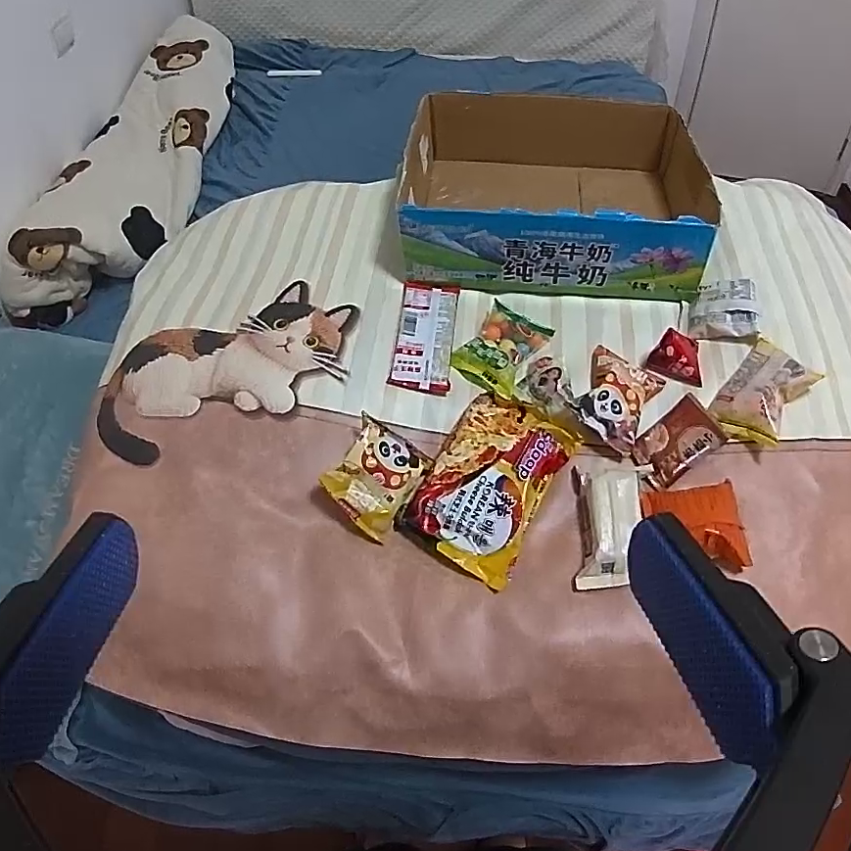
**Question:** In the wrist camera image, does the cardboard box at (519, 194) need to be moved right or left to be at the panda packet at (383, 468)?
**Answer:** left

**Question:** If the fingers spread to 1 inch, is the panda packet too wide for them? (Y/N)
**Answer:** Y

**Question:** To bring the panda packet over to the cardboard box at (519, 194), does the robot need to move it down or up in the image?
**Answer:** up

